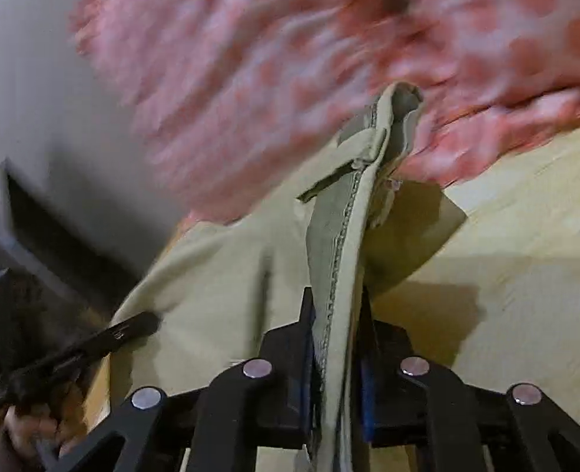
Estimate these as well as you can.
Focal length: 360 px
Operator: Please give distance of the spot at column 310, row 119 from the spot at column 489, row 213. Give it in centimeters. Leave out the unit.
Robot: 18.0
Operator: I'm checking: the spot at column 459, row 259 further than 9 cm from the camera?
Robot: Yes
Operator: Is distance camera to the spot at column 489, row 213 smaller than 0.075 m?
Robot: No
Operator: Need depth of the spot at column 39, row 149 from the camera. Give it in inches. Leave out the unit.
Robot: 37.6
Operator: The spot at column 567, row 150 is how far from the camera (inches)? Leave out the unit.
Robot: 6.2
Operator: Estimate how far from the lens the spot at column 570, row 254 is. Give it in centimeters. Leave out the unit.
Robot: 12.8
